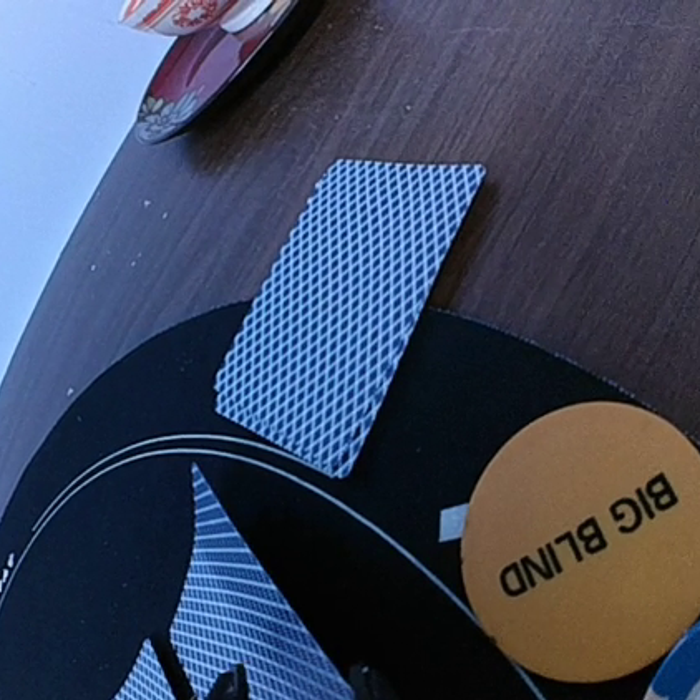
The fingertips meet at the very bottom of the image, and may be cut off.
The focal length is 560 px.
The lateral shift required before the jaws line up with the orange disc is 4.9 cm to the right.
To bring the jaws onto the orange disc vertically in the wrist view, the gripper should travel 3.0 cm up.
